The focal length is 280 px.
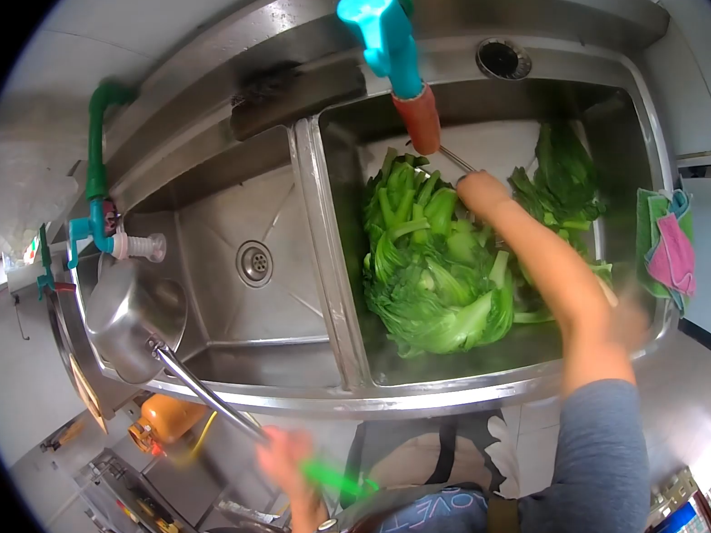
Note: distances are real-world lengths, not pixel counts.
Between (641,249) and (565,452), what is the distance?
1.305ft

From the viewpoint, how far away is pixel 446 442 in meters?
0.410

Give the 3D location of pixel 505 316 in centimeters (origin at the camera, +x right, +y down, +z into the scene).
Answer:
(24.8, 8.4, 41.1)

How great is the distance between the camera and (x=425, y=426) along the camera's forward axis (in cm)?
49.7

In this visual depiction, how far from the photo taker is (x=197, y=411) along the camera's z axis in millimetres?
1478

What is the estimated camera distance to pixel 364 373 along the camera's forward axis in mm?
396

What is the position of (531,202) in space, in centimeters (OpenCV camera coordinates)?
(33.4, -12.7, 44.8)

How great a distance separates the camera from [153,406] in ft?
4.118

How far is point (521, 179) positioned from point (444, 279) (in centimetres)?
26.3

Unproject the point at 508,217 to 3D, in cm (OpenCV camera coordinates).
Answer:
(20.0, -6.7, 32.5)

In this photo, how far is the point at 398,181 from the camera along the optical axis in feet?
1.558

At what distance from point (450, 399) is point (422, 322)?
0.130 meters

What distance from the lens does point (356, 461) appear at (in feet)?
1.622

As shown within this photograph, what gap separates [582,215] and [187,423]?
219.2 cm

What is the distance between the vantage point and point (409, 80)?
0.429 feet

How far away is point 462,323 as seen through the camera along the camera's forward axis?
0.389 m
